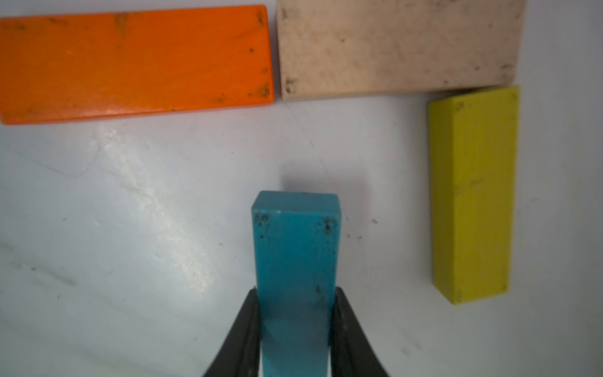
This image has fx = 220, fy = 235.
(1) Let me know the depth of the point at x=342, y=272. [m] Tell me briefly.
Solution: About 0.114 meters from the camera.
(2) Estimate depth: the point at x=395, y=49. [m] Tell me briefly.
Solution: 0.076 meters.
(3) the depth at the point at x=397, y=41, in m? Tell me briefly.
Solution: Roughly 0.075 meters.
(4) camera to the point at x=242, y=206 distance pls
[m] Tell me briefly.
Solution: Its depth is about 0.096 meters.
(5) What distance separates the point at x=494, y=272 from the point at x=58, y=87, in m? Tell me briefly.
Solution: roughly 0.187 meters
